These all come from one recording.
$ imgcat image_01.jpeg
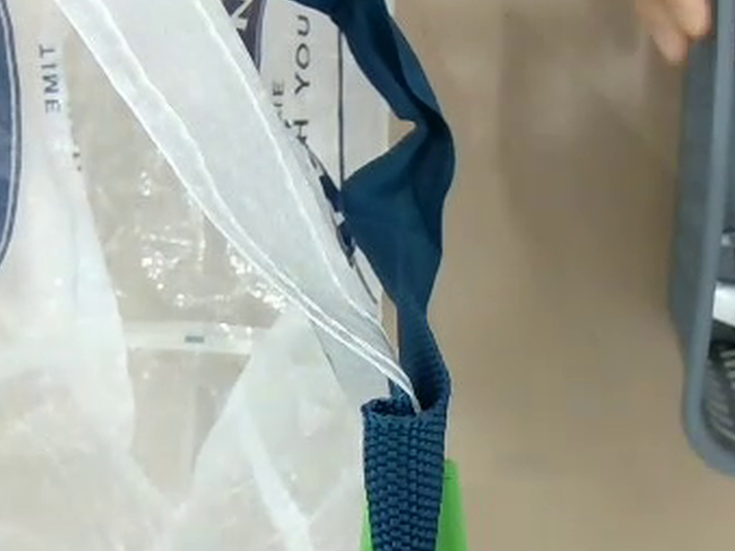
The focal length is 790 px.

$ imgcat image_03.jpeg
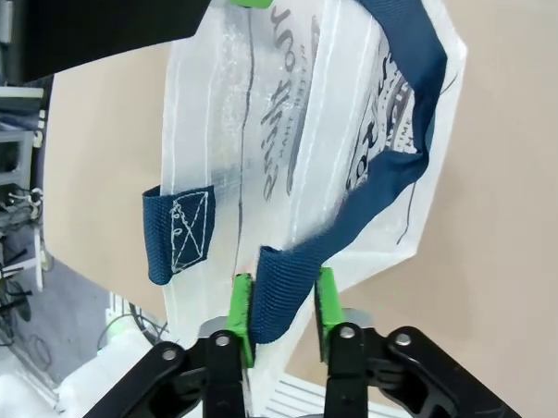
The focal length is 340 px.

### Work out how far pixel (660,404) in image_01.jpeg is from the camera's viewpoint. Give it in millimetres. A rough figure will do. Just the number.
351

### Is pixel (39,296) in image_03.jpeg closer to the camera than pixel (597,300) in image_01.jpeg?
No

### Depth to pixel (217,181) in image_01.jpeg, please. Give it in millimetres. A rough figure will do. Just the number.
104

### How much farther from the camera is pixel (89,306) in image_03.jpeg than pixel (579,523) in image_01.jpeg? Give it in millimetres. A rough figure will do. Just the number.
1078

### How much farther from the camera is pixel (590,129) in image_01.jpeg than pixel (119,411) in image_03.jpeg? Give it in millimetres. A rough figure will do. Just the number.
271

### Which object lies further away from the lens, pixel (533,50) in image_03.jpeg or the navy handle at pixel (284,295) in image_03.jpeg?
pixel (533,50) in image_03.jpeg

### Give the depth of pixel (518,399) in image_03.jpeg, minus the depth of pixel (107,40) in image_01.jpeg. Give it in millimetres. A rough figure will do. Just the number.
224

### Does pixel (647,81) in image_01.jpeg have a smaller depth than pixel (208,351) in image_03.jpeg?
No

